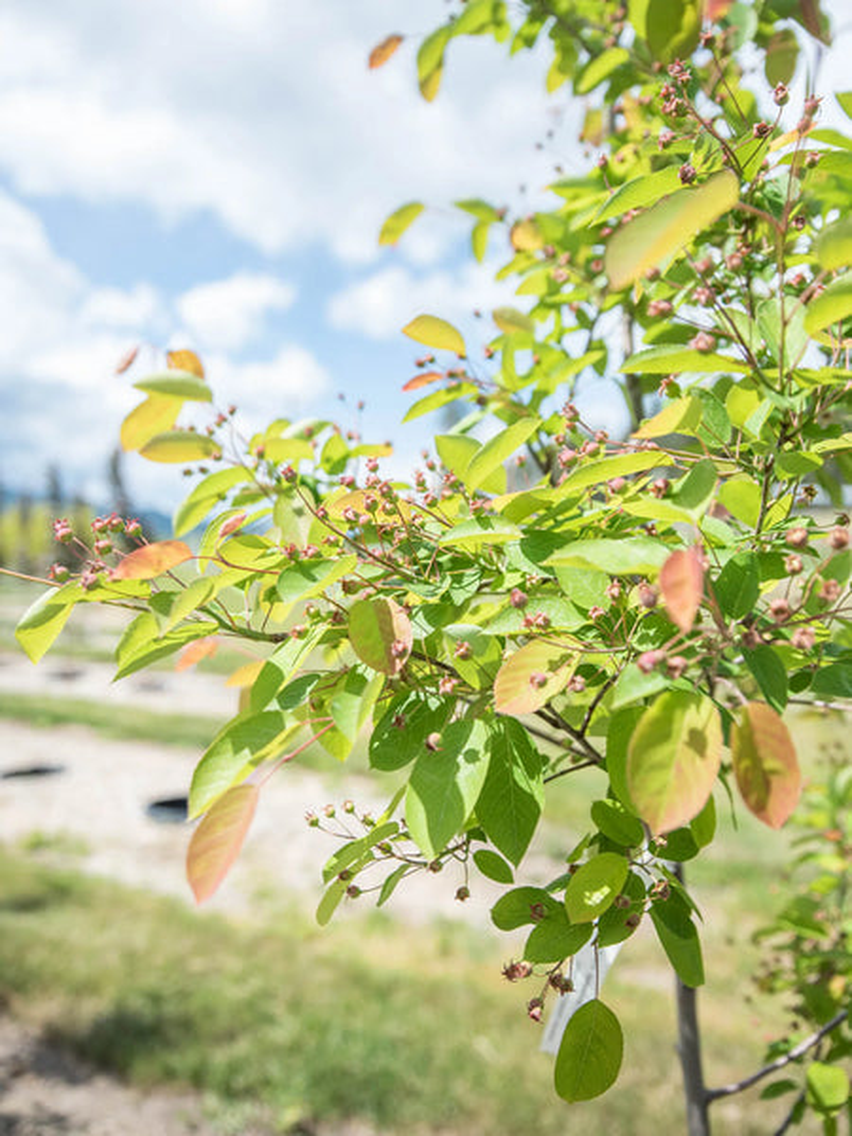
What would you say the width of the red leaf at (674, 760) is? A rough figure will do. 0.03m
The white plastic tag or the yellow leaf at (667, 228), farther from camera? the white plastic tag
Kindly provide the distance between the orange leaf at (220, 841) and the white plastic tag at (580, 993). A rough figure will do. 0.23m
How far is the tree branch at (779, 1061) located from the red leaf at (674, 760)? A rough figure will do. 0.54m
Longest side of the yellow leaf at (667, 228) — how long? A rough figure will do. 0.05m
Next: overall length of the red leaf at (674, 760). A rough figure will do. 0.05m
So how long's the orange leaf at (220, 841)? A rough figure will do. 0.04m
